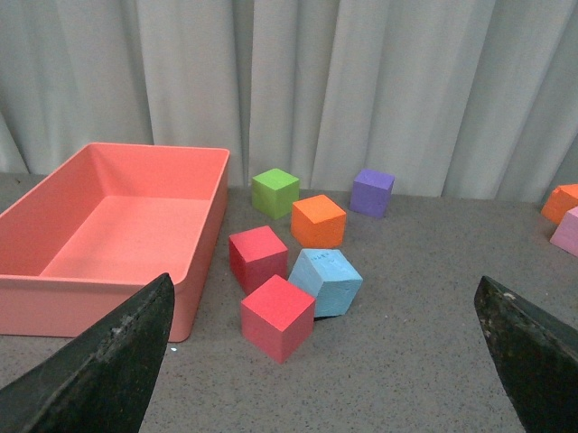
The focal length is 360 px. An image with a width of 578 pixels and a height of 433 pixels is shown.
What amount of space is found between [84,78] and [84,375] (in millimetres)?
680

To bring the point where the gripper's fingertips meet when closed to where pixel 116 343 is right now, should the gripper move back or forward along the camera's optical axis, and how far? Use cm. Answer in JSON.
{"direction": "back", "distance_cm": 3.1}

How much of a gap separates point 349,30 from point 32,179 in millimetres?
650

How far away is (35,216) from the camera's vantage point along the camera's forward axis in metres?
0.47

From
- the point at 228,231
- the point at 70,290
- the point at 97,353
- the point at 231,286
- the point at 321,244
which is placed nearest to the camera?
the point at 97,353

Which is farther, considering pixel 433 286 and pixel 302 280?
pixel 433 286

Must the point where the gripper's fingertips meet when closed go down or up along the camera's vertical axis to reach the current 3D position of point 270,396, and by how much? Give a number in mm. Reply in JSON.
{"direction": "down", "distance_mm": 154}

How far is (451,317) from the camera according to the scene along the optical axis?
1.513ft

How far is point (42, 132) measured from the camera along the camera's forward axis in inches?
26.98

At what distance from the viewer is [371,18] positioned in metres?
0.54

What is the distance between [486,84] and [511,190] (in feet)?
0.79

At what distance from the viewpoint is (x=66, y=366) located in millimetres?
65

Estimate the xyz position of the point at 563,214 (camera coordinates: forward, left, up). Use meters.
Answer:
(0.654, -0.504, 0.014)

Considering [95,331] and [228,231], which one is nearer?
[95,331]

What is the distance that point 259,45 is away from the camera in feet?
1.85

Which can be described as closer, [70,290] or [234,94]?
[70,290]

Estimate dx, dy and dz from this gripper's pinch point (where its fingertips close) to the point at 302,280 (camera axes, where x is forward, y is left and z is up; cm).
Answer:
(33.9, -0.8, -5.1)

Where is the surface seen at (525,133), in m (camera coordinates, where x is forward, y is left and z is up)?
(0.666, -0.442, 0.164)

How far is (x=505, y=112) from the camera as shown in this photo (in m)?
0.63

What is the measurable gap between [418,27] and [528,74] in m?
0.20

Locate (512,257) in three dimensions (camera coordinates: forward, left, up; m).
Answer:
(0.579, -0.363, -0.058)

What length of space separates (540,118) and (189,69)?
63.6 centimetres

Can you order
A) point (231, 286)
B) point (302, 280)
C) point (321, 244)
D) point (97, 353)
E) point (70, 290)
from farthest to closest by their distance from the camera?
point (321, 244) → point (231, 286) → point (302, 280) → point (70, 290) → point (97, 353)

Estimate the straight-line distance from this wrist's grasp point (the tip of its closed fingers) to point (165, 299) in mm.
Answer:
42

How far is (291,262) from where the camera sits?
0.54 m

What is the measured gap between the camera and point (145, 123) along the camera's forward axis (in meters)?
0.68

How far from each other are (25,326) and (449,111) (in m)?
0.69
